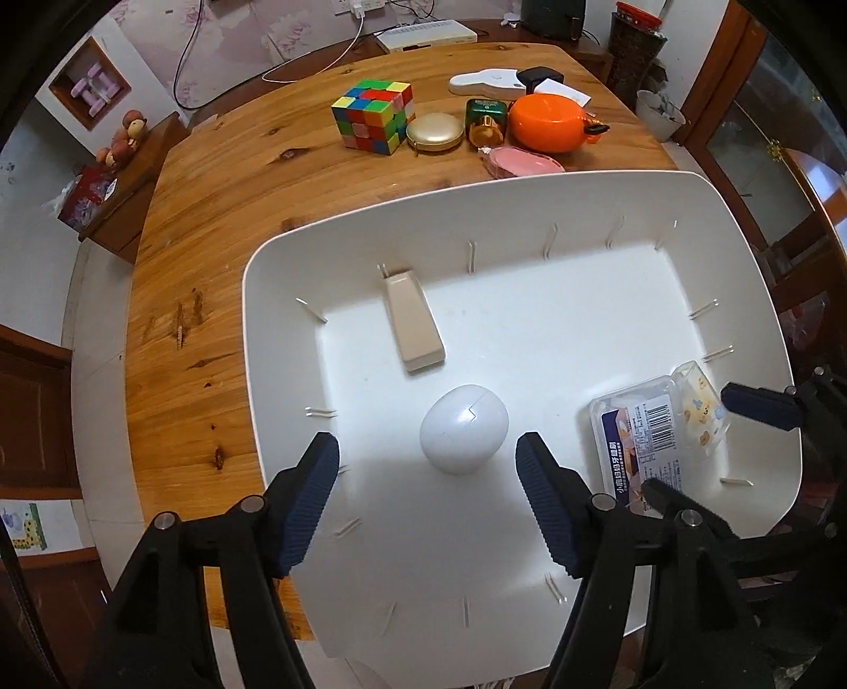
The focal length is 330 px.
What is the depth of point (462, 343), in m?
0.212
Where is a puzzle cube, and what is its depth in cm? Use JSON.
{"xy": [374, 116], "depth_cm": 21.3}
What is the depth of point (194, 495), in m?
0.203
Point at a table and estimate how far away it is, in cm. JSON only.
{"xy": [223, 222], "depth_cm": 26.0}
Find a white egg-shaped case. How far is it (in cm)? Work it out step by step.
Location: (465, 429)
Opposite edges: (429, 461), (498, 398)
Span in the image = √((498 − 429)² + (461 − 398)²) = 93 px
Physical span ≈ 5.5 cm
Depth = focal length × physical span / span in the image = 330 × 5.5 / 93 = 19.5 cm
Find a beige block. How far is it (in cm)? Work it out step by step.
Location: (414, 328)
Opposite edges: (392, 327), (430, 313)
Span in the image = √((430 − 392)² + (327 − 313)²) = 40 px
Physical span ≈ 2.3 cm
Depth = focal length × physical span / span in the image = 330 × 2.3 / 40 = 19.0 cm
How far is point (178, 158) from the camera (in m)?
0.306
